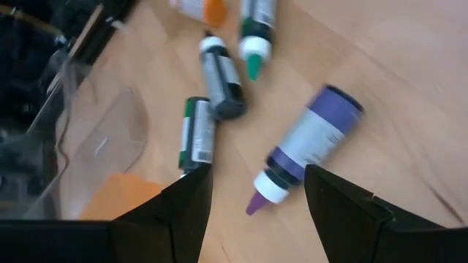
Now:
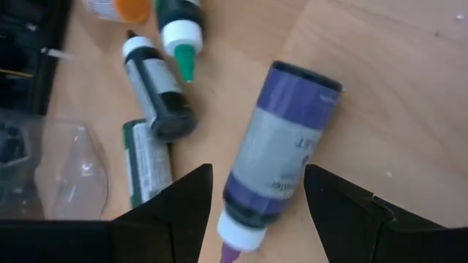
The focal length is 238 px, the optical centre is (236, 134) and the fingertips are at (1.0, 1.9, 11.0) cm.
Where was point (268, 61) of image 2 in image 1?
[317, 82]
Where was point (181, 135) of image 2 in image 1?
[231, 118]
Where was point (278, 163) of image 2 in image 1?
[313, 146]
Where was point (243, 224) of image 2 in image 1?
[274, 183]
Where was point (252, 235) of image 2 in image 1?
[280, 190]
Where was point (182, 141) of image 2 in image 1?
[228, 123]
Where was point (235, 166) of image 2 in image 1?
[281, 142]
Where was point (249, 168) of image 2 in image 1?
[293, 145]
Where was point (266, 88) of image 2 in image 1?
[318, 98]
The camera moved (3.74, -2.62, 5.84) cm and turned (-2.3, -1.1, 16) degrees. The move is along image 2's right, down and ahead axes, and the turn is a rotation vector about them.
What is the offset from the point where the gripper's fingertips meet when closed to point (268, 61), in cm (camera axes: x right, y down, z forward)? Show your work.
In image 1: (317, 82)
Lens distortion: small
Without the rotation = (317, 82) rotated by (2.3, 1.1, -16) degrees = (304, 50)
Parallax in x = 304 - 268 = 36 px
Pixels from centre = 304 - 236 = 68 px
Depth = (focal length * move right - pixels from centre * move ahead) / parallax = (238 * 3.74 - 68 * 5.84) / 36 = (890.12 - 397.12) / 36 = 493 / 36 = 13.7 cm
Right of the camera = (x - centre x) * depth / focal length = (268 - 236) * 13.7 / 238 = 1.8 cm
Down from the camera = (y - centre y) * depth / focal length = (61 - 134) * 13.7 / 238 = -4.2 cm
Offset = (right, down, depth) - fingertips = (1.8, -4.2, 13.7) - (1.0, 1.9, 11.0) = (0.8, -6.1, 2.7) cm
Between the fingers? no
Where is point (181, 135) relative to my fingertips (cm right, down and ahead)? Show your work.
In image 1: (231, 118)
Lens distortion: small
Without the rotation = (231, 118) rotated by (2.3, 1.1, -16) degrees = (230, 110)
Parallax in x = 230 - 181 = 49 px
Pixels from centre = 230 - 236 = -6 px
Depth = (focal length * move right - pixels from centre * move ahead) / parallax = (238 * 3.74 - (-6) * 5.84) / 49 = (890.12 - (-35.04)) / 49 = 925.16 / 49 = 18.9 cm
Right of the camera = (x - centre x) * depth / focal length = (181 - 236) * 18.9 / 238 = -4.4 cm
Down from the camera = (y - centre y) * depth / focal length = (135 - 134) * 18.9 / 238 = 0.1 cm
Offset = (right, down, depth) - fingertips = (-4.4, 0.1, 18.9) - (1.0, 1.9, 11.0) = (-5.4, -1.8, 7.9) cm
Between the fingers? no
